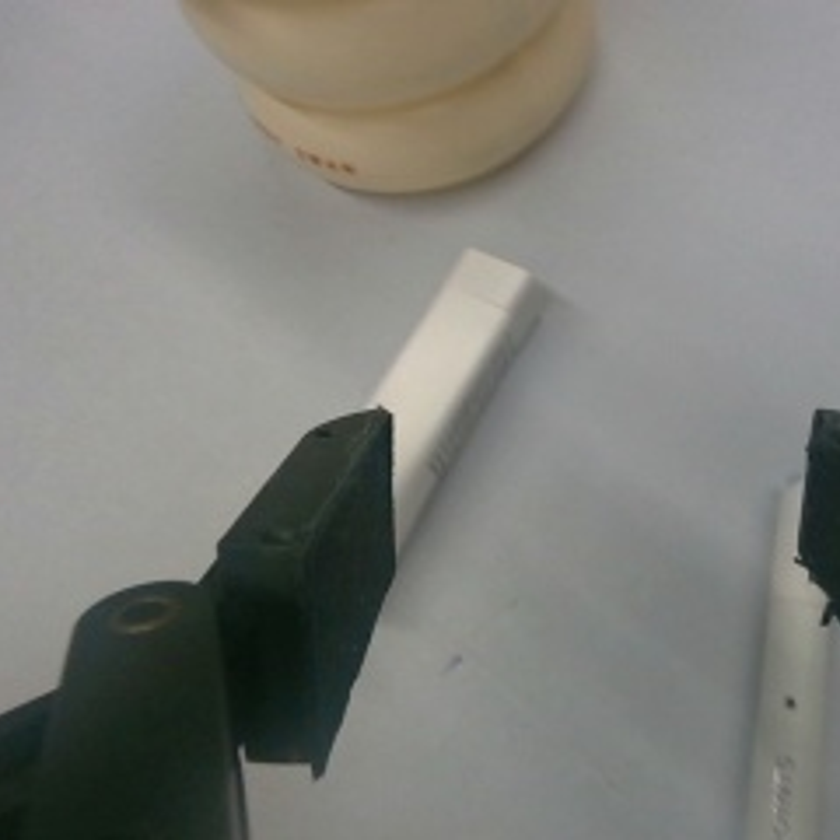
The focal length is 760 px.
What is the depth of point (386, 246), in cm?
21.0
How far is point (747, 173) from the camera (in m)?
0.20
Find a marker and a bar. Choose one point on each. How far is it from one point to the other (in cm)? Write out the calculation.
Marker: pixel (785, 719), depth ≈ 15.3 cm
Bar: pixel (467, 376), depth ≈ 17.1 cm
Difference in the image plane ≈ 9.6 cm
Depth difference = 17.1 - 15.3 = 1.8 cm
Total distance = sqrt(difference in the image plane^2 + depth difference^2) = sqrt(9.6^2 + 1.8^2) = 9.8 cm
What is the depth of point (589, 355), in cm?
19.0
